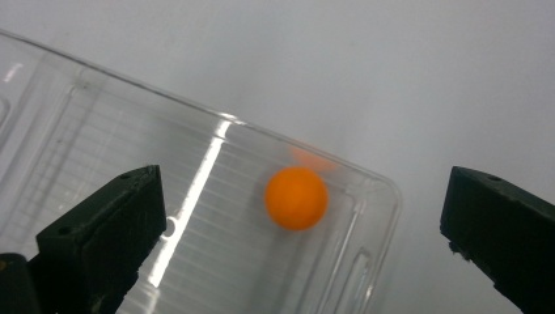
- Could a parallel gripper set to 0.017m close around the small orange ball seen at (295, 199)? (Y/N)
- N.
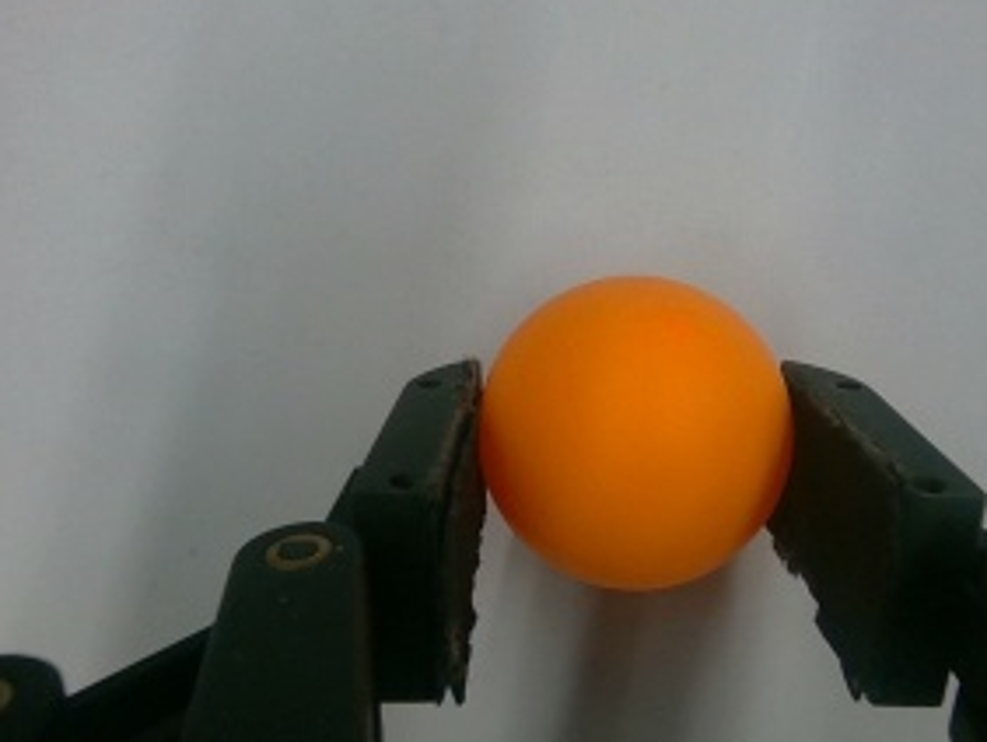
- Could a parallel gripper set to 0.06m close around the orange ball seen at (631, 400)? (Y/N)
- Y.
